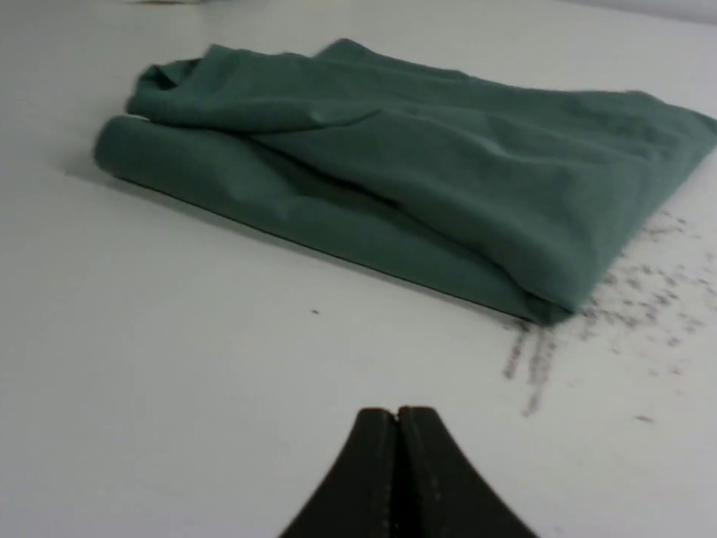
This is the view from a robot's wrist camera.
- proximity winner the spot at 110,383 vs the spot at 102,97: The spot at 110,383.
- the spot at 66,347 depth: 0.302 m.
- the spot at 490,190 depth: 0.279 m.
- the spot at 703,218 depth value: 0.340 m.
